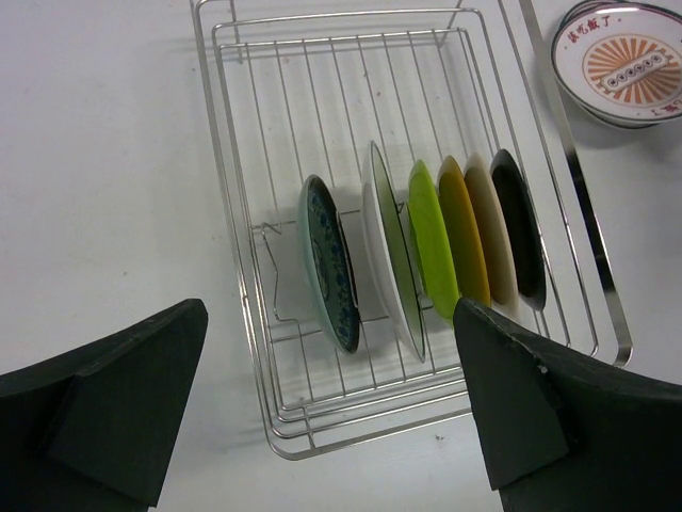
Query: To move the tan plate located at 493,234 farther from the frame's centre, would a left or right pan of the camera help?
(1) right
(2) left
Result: 2
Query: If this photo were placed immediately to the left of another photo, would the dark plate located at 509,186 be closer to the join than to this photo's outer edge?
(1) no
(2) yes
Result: 2
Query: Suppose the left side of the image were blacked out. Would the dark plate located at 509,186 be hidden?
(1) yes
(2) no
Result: 2
